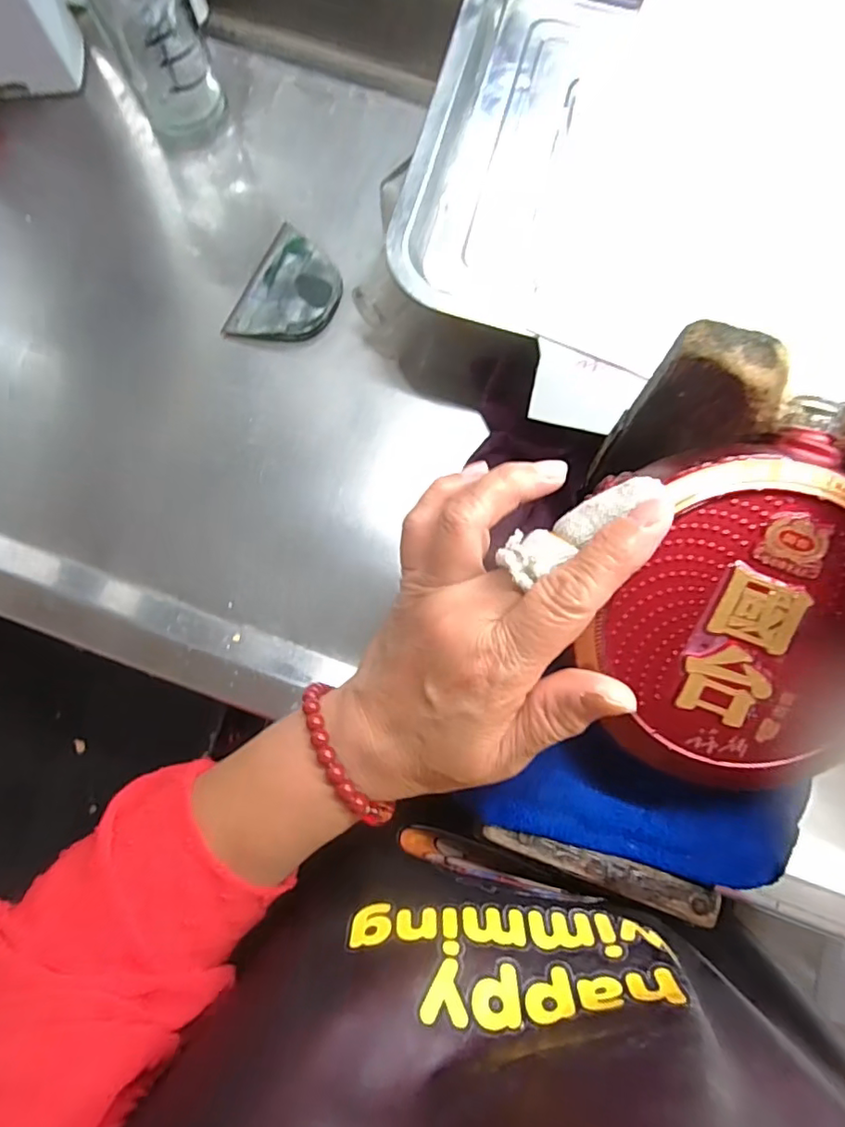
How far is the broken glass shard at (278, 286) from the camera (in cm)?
36.7
